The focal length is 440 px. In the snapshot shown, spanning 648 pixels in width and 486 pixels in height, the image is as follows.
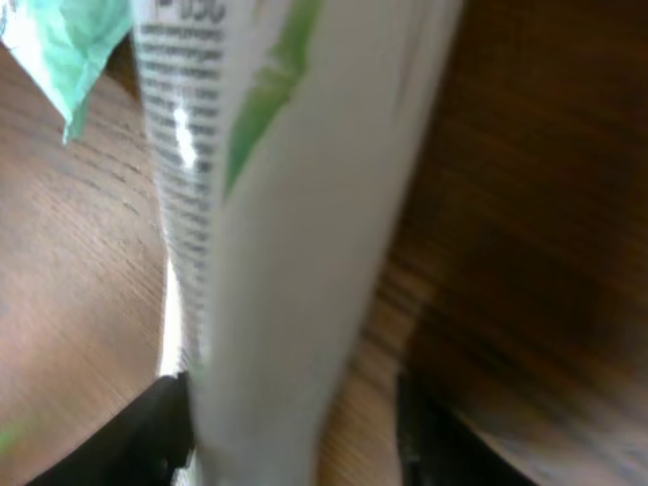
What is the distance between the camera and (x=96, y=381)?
0.155 m

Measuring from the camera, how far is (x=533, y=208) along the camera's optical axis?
8.0 cm

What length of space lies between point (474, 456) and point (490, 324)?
0.099ft

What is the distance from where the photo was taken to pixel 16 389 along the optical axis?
7.36 inches

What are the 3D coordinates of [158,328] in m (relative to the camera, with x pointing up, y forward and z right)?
(-0.027, 0.133, -0.052)

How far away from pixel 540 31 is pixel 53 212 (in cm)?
15.0

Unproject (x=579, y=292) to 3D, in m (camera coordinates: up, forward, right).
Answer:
(-0.009, 0.080, 0.044)

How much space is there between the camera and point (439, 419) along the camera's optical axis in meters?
0.075

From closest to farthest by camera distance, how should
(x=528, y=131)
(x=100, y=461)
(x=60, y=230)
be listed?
(x=100, y=461)
(x=528, y=131)
(x=60, y=230)

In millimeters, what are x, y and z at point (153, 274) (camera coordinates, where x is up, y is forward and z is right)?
(-10, 128, -52)

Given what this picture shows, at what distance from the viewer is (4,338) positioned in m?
0.182

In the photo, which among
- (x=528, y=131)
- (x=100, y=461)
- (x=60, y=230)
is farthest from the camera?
(x=60, y=230)

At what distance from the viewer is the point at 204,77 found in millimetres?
79

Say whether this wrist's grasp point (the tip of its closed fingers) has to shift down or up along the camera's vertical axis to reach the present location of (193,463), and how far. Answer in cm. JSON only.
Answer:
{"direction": "down", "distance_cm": 1.8}

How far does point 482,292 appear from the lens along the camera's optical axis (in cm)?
8.7

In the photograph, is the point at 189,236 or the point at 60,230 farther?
the point at 60,230

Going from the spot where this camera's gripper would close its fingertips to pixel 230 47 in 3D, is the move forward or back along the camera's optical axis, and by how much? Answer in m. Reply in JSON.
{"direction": "back", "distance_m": 0.019}

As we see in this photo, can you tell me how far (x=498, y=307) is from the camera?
87 mm

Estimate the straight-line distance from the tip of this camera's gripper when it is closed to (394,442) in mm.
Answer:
29

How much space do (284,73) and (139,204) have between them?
0.070 metres

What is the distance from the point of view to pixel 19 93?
13.9 cm

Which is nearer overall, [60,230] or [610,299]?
[610,299]

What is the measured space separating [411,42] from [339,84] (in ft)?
0.045

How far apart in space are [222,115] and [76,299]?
108 mm

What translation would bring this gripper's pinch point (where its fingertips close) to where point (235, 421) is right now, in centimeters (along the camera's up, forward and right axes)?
(-0.7, 0.5, -1.2)

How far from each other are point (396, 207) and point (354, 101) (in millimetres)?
23
